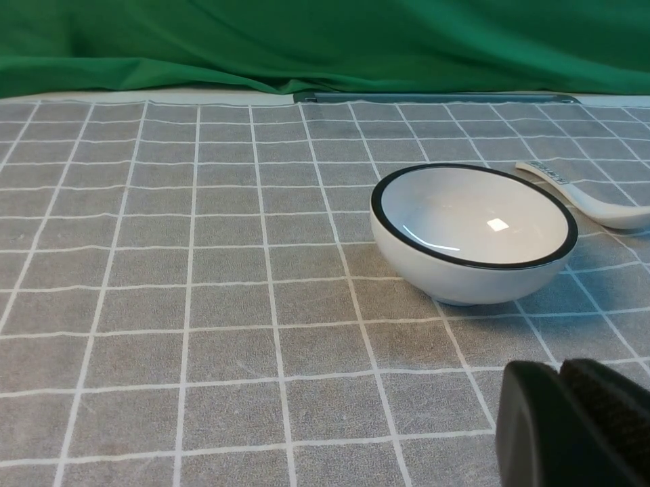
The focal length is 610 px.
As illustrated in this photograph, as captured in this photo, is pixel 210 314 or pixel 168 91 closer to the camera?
pixel 210 314

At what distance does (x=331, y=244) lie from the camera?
0.409 meters

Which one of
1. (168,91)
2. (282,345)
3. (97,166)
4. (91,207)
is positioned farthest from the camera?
(168,91)

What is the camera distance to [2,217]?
0.416 m

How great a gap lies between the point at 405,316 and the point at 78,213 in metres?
0.238

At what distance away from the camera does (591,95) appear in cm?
67.0

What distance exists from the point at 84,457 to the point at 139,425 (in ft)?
0.086

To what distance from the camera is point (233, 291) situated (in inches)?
14.30

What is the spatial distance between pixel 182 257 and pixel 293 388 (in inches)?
5.09

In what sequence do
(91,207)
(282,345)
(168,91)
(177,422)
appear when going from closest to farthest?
1. (177,422)
2. (282,345)
3. (91,207)
4. (168,91)

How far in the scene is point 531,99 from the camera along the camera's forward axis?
64.5 centimetres

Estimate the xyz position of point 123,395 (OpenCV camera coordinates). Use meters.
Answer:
(-0.098, 0.074, 0.295)

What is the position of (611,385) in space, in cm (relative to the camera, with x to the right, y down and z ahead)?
(4.5, 2.3, 9.8)

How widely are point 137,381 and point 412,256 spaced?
15.2cm

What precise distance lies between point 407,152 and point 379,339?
0.777ft

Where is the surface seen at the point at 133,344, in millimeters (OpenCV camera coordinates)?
(-102, 54, 323)

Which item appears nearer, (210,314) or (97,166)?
(210,314)

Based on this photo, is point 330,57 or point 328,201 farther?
point 330,57

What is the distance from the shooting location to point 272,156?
0.512 meters

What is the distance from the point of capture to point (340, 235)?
417 millimetres

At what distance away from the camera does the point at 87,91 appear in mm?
603

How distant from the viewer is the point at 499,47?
0.631 m

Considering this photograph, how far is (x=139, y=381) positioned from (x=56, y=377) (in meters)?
0.041
